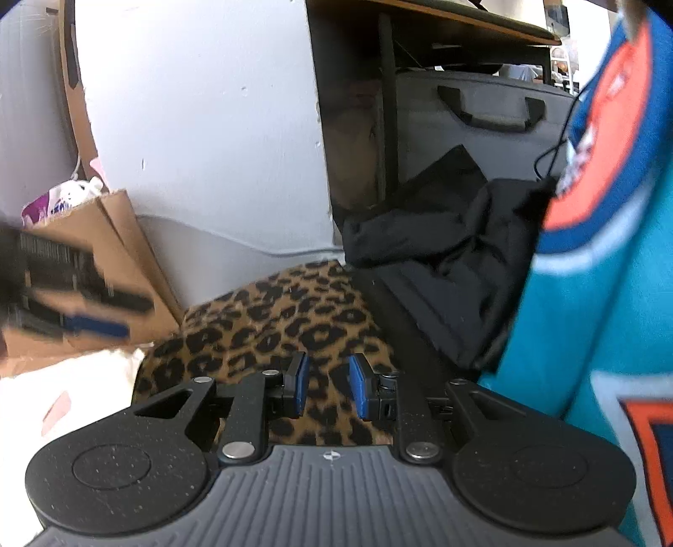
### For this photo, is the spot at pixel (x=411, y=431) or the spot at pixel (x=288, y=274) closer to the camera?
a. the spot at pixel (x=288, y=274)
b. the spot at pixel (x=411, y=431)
b.

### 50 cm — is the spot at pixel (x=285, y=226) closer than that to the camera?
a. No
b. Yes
b.

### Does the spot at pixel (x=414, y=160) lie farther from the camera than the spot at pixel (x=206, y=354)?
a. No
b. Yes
b.

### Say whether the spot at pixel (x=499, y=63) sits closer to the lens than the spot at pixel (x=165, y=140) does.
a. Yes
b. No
b.

